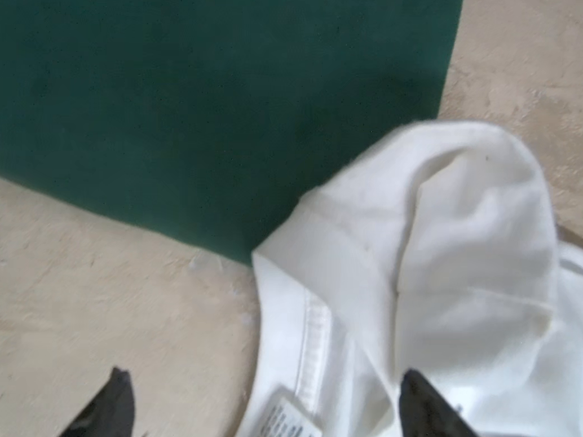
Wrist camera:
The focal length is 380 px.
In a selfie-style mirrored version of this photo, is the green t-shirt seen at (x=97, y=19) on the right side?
yes

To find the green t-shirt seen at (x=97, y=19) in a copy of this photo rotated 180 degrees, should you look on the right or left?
right

